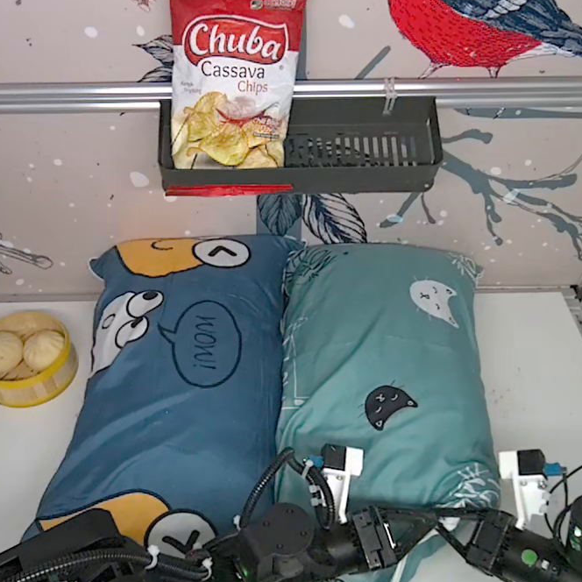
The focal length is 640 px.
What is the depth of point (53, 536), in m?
0.503
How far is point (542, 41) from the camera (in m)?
0.925
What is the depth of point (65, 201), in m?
1.125
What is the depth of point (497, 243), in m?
1.208
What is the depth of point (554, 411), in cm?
106.5
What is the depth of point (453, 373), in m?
0.918
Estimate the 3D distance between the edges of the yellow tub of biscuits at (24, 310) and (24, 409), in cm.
18.7
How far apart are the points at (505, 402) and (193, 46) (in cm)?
74.3
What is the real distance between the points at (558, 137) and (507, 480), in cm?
62.2
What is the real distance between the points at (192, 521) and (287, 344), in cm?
33.1
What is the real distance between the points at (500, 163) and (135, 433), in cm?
75.3
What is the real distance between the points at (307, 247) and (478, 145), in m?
0.336
